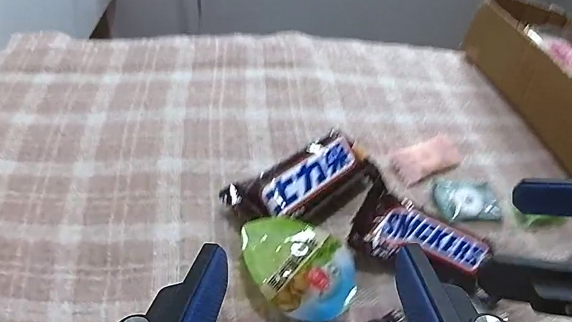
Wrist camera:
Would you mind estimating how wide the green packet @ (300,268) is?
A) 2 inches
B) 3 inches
A

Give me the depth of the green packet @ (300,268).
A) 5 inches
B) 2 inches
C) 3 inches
A

